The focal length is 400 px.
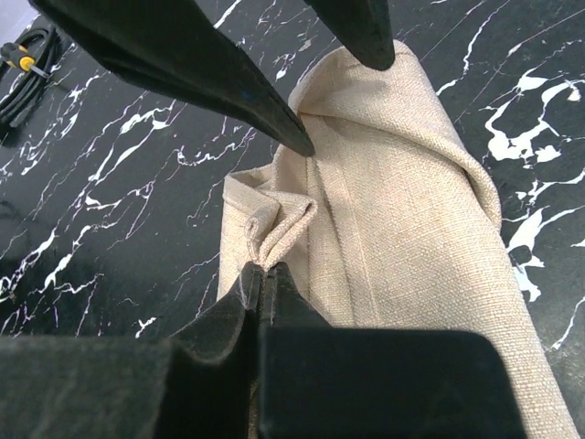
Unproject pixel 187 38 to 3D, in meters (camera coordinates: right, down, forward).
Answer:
(-0.024, -0.041, 0.090)

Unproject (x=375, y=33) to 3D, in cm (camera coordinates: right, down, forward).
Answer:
(2.8, -6.3, 13.4)

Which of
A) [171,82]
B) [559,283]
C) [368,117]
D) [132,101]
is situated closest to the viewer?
[171,82]

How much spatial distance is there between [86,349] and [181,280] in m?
0.186

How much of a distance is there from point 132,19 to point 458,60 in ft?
0.501

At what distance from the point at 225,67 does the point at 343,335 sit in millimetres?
87

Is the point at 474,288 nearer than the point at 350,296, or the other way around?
the point at 474,288

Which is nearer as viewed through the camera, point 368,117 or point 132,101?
point 368,117

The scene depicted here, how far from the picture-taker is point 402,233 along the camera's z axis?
142 mm

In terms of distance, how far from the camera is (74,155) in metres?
0.319

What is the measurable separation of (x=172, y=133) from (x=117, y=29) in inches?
7.71

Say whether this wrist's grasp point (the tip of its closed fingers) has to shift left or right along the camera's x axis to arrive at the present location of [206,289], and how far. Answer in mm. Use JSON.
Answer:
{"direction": "left", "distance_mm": 34}

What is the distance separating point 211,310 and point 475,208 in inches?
3.68

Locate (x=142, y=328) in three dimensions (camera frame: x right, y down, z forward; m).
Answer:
(-0.081, 0.059, 0.212)

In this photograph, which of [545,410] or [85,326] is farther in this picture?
[85,326]

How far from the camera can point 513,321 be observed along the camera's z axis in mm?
118

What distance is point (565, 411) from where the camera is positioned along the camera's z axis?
10.9cm

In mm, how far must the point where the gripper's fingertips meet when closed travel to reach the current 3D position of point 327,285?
26

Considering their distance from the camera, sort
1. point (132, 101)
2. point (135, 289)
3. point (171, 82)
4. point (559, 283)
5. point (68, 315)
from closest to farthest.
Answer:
1. point (171, 82)
2. point (559, 283)
3. point (135, 289)
4. point (68, 315)
5. point (132, 101)

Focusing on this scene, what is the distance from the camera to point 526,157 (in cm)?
15.2

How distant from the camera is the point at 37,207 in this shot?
1.041 ft

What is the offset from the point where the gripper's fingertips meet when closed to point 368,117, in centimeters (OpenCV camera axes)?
(3.9, -5.8, 0.4)

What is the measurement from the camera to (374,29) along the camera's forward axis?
0.133 m

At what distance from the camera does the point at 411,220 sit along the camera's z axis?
0.141 m

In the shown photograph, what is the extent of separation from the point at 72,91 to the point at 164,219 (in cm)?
22.0

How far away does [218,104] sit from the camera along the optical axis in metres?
0.124

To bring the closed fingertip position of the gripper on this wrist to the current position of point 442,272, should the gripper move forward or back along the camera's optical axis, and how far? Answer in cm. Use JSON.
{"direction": "back", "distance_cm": 1.8}
